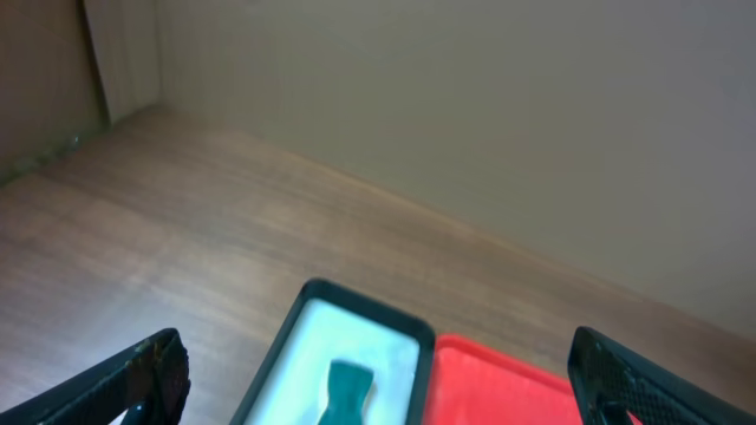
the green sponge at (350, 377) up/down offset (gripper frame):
29.2 centimeters down
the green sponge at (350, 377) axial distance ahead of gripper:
24.2 centimeters
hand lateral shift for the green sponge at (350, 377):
3.3 centimeters to the left
